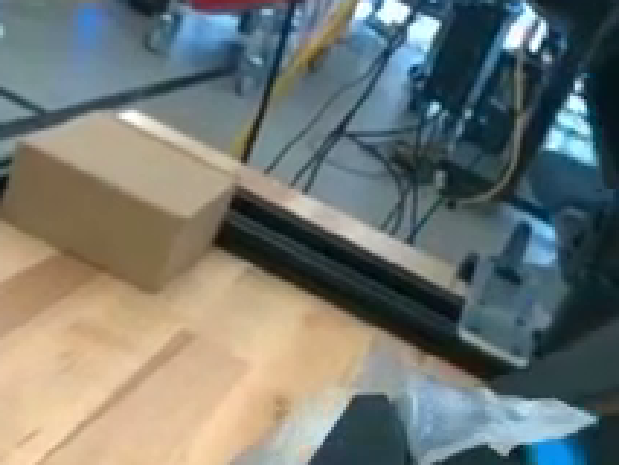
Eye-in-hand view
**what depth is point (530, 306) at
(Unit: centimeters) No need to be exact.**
67

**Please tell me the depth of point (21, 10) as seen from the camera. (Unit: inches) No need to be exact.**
146

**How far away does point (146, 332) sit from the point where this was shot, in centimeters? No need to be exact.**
50

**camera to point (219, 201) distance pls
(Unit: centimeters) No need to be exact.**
60

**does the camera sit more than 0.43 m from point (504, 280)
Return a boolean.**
True

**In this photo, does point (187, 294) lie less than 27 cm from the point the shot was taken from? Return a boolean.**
False

